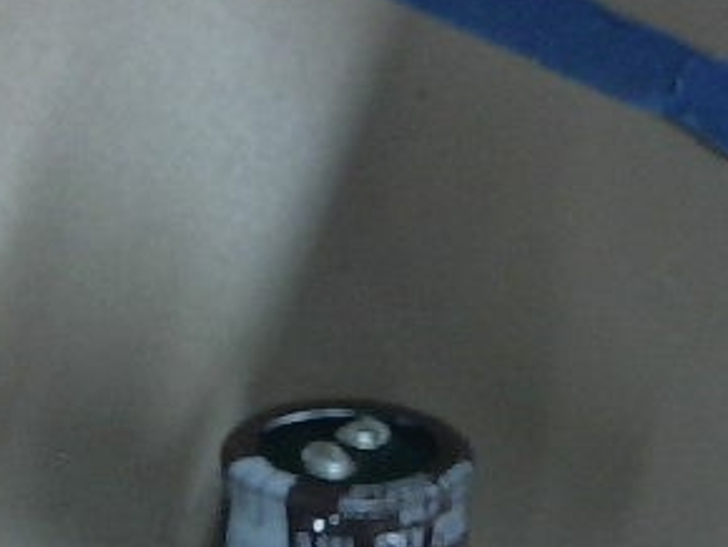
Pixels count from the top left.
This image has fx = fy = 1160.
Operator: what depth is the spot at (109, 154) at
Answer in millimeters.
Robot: 146 millimeters
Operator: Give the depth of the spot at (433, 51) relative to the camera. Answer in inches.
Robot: 5.6 inches
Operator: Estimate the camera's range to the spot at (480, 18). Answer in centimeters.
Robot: 14.0 centimeters
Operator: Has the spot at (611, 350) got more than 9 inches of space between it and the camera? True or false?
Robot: false
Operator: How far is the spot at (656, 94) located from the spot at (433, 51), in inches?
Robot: 1.1 inches
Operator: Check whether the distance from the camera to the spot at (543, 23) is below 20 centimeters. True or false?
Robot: true
